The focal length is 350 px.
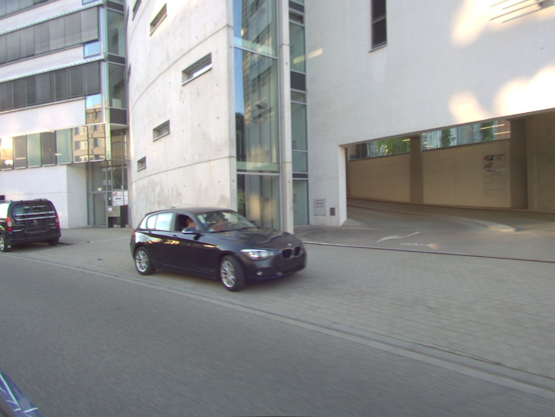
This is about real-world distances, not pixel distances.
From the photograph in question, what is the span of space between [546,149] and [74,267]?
18.7 meters

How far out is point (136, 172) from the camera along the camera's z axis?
60.2 ft

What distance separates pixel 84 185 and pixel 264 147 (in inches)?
626

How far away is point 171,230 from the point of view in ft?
26.2

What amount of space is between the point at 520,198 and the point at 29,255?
21.9 metres

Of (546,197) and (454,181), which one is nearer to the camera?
(546,197)

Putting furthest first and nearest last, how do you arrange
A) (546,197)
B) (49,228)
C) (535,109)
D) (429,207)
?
(429,207) > (546,197) > (49,228) > (535,109)

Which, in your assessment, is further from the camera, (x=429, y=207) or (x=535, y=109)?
(x=429, y=207)

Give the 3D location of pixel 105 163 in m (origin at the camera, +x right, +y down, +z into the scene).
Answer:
(-11.31, -2.86, 22.78)

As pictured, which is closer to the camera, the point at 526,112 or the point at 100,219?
the point at 526,112

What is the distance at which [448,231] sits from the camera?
38.3 ft

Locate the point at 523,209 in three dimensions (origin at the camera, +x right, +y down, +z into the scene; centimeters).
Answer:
(1160, 4, 1630)

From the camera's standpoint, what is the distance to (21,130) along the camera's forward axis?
23255 mm

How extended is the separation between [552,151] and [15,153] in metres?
30.9

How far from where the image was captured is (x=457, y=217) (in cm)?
1437

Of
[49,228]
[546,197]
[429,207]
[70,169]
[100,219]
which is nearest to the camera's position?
[49,228]

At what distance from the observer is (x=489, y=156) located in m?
19.2

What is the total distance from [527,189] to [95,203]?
26.2 metres

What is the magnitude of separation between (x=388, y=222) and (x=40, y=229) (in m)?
13.8

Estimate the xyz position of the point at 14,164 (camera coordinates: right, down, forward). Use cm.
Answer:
(-1822, -294, 2393)

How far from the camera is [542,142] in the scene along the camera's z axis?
15.4 metres

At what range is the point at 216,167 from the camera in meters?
11.3

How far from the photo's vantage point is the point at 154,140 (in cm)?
1510
